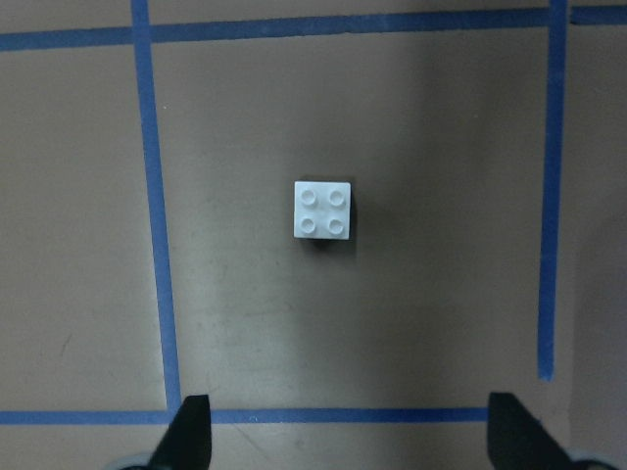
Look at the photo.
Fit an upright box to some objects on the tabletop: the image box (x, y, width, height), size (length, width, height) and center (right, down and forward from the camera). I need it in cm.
- white toy brick: [294, 181, 57, 59], [3.4, 3.3, 1.8], [0.6, -1.6, 28.2] cm

